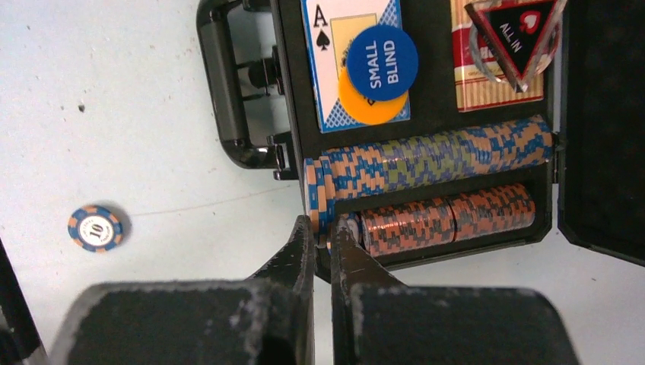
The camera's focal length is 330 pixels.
Across, is the blue chip at pixel x=382, y=55 bigger than 0.066 m?
=> No.
Which has the lower depth value, the blue chip at pixel x=382, y=55 or the black handle at pixel x=252, y=156? Answer in a sentence.
=> Pretty sure it's the blue chip.
